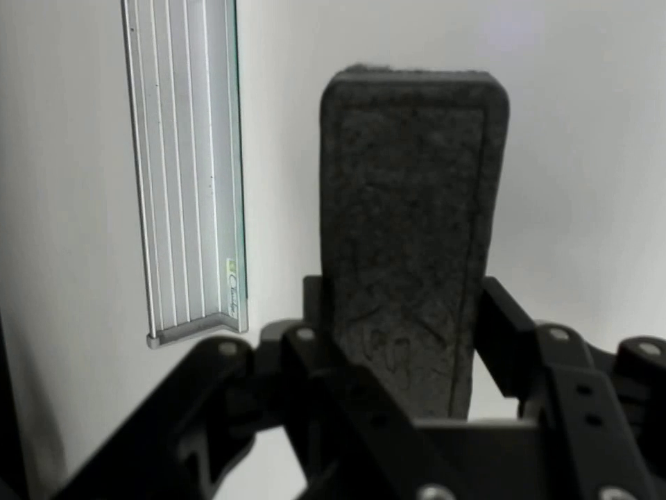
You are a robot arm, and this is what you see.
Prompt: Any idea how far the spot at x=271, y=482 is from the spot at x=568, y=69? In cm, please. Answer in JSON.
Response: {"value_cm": 37.3}

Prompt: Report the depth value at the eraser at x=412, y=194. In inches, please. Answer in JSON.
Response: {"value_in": 5.6}

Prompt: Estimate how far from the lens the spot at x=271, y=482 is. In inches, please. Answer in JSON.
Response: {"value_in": 16.8}

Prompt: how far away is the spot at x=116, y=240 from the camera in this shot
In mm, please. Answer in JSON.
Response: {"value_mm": 572}

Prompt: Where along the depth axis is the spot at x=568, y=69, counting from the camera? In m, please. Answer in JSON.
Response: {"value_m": 0.225}

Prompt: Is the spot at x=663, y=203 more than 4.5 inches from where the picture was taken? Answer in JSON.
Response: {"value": true}

